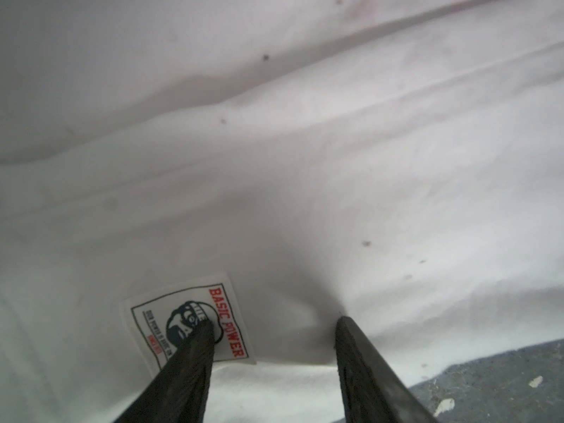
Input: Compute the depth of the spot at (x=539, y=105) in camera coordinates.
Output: 8.5 centimetres
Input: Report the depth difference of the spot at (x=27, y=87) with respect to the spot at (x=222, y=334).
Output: -3.1 centimetres
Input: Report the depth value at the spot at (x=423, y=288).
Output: 10.1 centimetres
